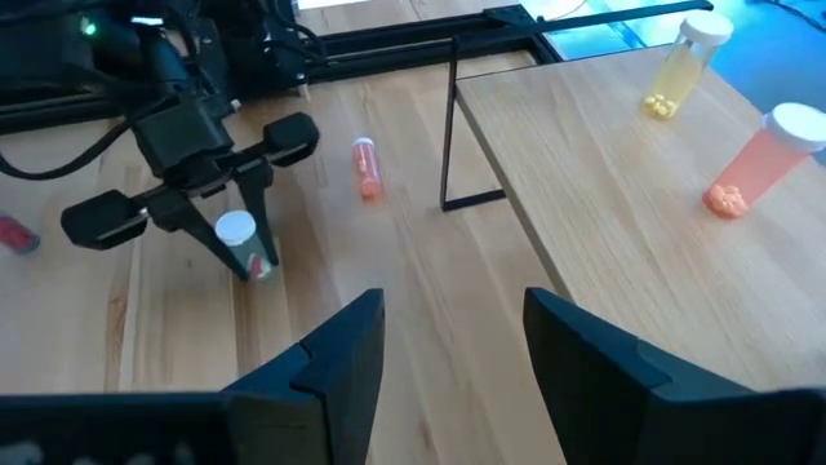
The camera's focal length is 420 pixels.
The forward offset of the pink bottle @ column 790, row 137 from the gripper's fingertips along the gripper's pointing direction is ten centimetres.
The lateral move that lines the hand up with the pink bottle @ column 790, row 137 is sixteen centimetres right.
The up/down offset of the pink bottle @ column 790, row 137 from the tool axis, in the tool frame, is three centimetres up.
